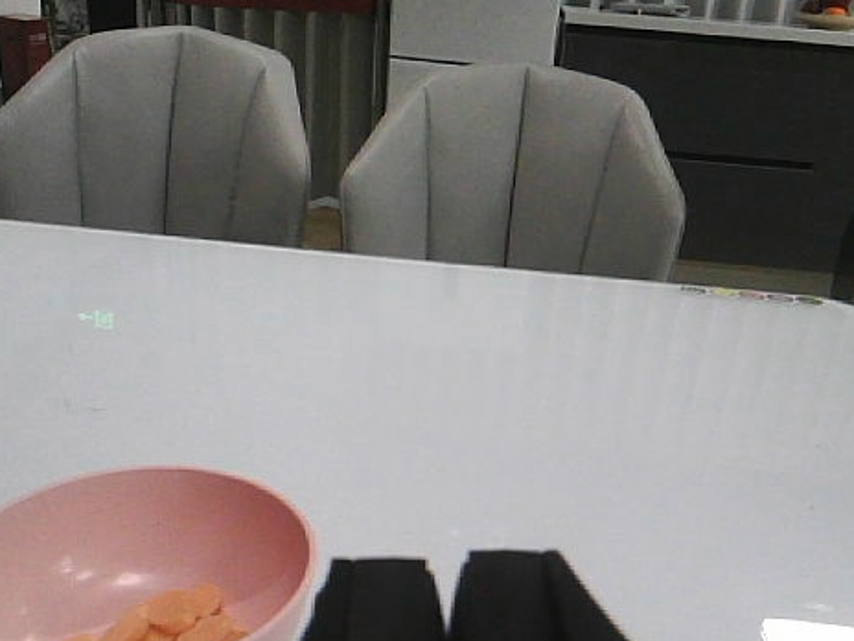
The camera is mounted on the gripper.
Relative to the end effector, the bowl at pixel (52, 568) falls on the left.
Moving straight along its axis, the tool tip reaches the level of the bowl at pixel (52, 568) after 8.2 inches.
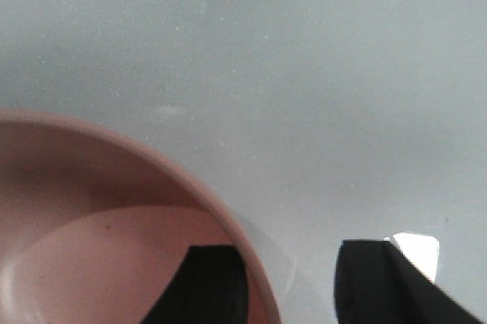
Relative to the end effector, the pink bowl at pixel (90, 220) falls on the left.
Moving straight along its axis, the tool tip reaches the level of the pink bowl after 1.9 inches.
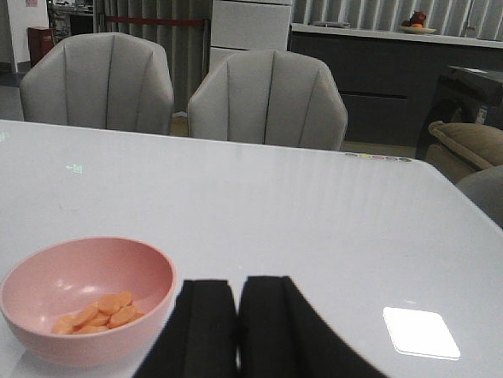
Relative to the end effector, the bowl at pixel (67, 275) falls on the left.
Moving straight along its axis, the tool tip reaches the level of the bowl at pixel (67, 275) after 8.6 inches.
